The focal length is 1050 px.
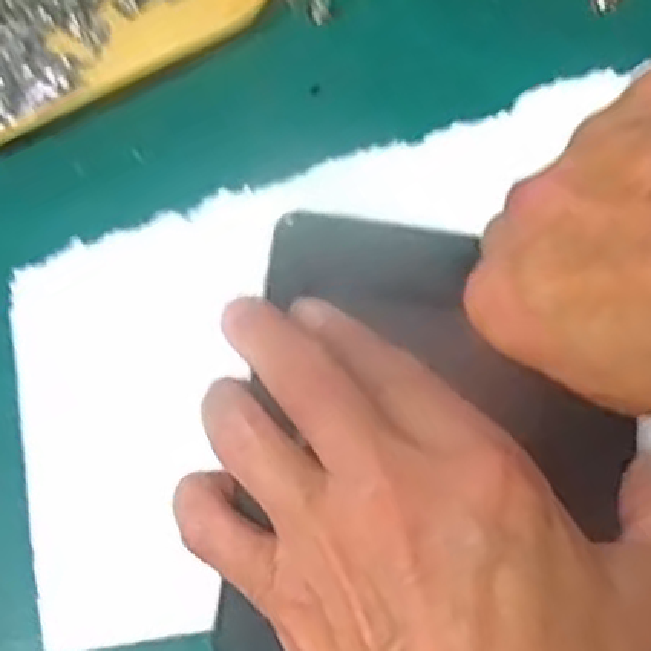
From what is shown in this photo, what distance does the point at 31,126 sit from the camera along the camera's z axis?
35.5 centimetres

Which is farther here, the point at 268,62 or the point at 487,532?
the point at 268,62

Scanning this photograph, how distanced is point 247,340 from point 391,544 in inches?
2.84

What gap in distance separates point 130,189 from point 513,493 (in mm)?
174

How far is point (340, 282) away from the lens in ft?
1.040

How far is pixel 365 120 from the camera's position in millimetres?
372

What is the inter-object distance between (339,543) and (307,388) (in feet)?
0.130

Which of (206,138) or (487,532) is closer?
(487,532)

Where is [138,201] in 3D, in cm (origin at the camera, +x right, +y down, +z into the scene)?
(-6.4, -4.2, 35.4)

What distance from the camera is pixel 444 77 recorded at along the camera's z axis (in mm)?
380

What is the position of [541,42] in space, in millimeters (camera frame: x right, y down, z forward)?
(80, -104, 388)

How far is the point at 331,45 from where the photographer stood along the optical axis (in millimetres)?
377

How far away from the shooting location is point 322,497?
26.1 centimetres

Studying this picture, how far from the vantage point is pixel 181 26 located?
371 millimetres

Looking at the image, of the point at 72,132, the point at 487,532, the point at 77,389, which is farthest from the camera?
the point at 72,132

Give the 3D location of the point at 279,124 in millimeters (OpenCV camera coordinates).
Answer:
(-16, -71, 368)

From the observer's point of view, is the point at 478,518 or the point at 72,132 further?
the point at 72,132

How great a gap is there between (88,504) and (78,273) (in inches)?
2.79

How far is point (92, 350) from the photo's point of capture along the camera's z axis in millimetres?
315

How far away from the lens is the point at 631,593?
0.267 metres

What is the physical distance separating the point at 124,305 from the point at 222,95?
0.305ft

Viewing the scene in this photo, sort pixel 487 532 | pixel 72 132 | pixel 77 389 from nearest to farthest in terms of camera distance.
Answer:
1. pixel 487 532
2. pixel 77 389
3. pixel 72 132
